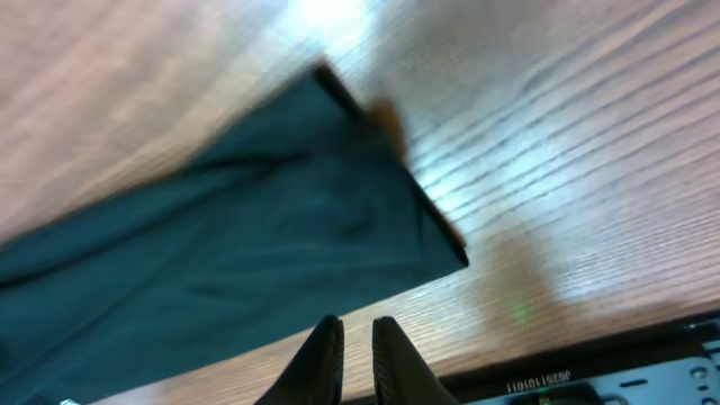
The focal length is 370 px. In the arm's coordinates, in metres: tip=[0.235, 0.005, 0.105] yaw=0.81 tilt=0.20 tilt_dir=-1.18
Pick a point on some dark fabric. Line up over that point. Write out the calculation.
Dark fabric: pixel (290, 230)
Spot straight below the gripper: (376, 143)
Gap right in the picture ~ -0.046 m
Gap up in the picture ~ -0.051 m
Picture right, in the arm's axes = (cos(yaw), sin(yaw)) = (cos(0.81), sin(0.81)) = (0.689, 0.724)
Picture up, in the arm's axes = (-sin(yaw), cos(yaw)) = (-0.724, 0.689)
Move = gap right * picture right + gap up * picture up = -0.046 * (0.689, 0.724) + (-0.051) * (-0.724, 0.689) = (0.005, -0.068) m
New position = tip + move = (0.235, 0.005) + (0.005, -0.068) = (0.240, -0.063) m
Length of the move = sqrt(0.005**2 + (-0.068)**2) = 0.068 m
Already lined up (within 0.02 m)? 0.068 >= 0.02, so no
